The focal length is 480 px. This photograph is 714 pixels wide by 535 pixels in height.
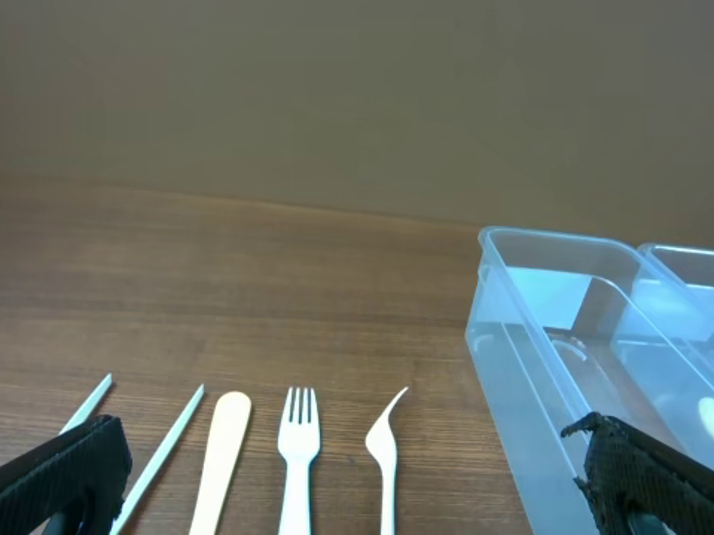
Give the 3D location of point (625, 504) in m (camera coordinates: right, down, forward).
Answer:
(0.046, 0.041, 0.082)

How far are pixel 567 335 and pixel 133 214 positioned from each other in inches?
18.53

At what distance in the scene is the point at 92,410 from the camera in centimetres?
30.2

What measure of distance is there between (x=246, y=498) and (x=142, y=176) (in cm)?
46.1

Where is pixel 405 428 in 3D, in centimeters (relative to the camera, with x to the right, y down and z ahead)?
(3.3, 10.9, 32.5)

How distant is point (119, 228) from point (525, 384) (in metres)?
0.432

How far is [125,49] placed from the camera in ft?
1.726

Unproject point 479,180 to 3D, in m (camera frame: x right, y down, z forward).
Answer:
(0.156, -0.110, 0.611)

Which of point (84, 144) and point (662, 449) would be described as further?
point (84, 144)

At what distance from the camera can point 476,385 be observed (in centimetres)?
37.2

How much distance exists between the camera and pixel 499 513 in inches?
10.95

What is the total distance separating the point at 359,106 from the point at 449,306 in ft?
0.855

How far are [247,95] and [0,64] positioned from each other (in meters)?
0.271

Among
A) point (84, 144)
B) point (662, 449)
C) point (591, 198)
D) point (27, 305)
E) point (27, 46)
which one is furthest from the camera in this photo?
point (591, 198)

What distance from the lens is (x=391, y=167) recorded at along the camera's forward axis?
0.600m

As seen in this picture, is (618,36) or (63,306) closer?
(63,306)

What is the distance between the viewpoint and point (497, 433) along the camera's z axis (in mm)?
332

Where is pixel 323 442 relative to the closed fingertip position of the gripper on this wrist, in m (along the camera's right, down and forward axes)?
(-0.021, 0.077, 0.211)

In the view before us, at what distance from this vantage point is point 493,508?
27.9cm

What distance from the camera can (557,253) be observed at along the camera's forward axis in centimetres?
39.5

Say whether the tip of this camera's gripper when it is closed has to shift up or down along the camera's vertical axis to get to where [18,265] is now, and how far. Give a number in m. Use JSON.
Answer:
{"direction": "up", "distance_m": 0.036}

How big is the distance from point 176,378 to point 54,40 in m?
0.422

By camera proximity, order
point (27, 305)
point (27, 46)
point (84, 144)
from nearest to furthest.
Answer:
point (27, 305) < point (27, 46) < point (84, 144)

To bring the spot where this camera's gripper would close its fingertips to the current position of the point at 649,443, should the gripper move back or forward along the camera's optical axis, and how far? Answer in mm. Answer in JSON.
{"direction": "back", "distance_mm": 17}

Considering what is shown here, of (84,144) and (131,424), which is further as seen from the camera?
(84,144)

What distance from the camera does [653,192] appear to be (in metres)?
0.624

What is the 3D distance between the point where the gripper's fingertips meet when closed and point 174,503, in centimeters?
21.0
